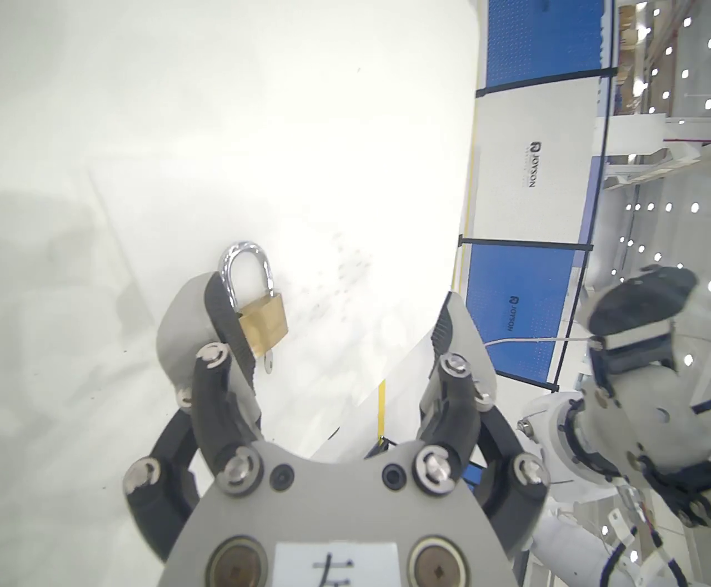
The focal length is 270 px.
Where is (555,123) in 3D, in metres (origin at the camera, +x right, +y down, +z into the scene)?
(1.776, -1.447, 2.111)

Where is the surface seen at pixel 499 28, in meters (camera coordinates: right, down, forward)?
(1.329, -2.301, 2.090)

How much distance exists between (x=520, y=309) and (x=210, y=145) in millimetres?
3224

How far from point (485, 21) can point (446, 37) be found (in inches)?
114.98

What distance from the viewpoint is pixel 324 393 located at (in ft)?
0.94

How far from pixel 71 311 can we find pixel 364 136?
25.2 cm

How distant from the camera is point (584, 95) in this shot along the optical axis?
1.93 m

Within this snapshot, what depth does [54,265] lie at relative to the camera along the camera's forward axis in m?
0.10

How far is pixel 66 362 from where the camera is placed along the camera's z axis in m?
0.11

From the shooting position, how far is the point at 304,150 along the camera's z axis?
0.20 meters

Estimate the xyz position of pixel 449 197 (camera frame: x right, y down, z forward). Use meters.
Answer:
(0.187, -0.174, 0.476)

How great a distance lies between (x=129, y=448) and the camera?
5.60 inches

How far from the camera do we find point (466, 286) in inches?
118.69

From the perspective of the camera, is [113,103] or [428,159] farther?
[428,159]

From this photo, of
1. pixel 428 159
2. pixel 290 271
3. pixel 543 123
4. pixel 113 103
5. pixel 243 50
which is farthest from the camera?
pixel 543 123

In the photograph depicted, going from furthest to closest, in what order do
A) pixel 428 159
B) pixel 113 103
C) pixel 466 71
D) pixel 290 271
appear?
pixel 466 71
pixel 428 159
pixel 290 271
pixel 113 103

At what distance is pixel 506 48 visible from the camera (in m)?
2.12

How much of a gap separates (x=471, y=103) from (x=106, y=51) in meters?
0.57

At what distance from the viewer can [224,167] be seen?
0.500ft

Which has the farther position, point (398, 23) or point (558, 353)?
point (558, 353)

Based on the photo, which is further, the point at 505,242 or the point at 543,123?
the point at 505,242

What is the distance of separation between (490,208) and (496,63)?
49.93 inches

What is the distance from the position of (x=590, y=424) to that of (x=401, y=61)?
1.234 feet
